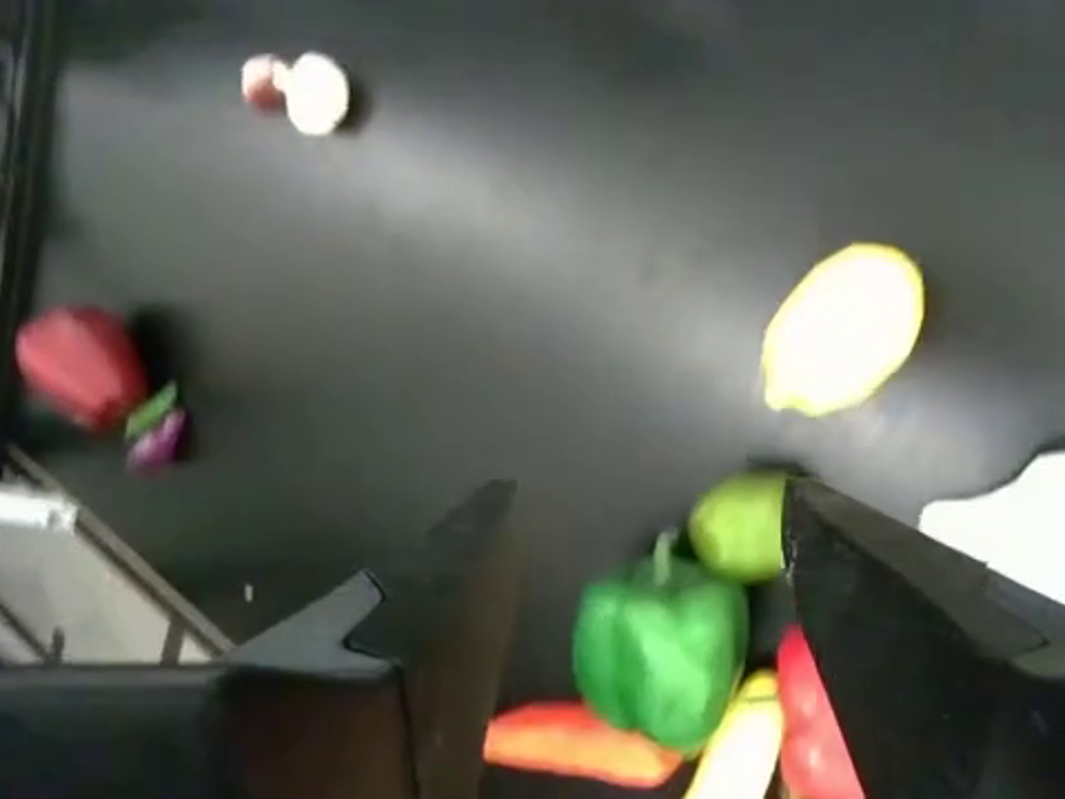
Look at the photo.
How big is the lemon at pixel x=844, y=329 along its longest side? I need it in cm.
7.6 centimetres
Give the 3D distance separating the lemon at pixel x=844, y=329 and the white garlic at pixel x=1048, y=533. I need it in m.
0.097 metres
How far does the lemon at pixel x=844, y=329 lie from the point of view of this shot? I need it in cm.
26.8 centimetres
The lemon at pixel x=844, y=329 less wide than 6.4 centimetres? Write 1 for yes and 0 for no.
1
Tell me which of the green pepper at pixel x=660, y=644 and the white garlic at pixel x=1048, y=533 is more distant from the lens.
The green pepper
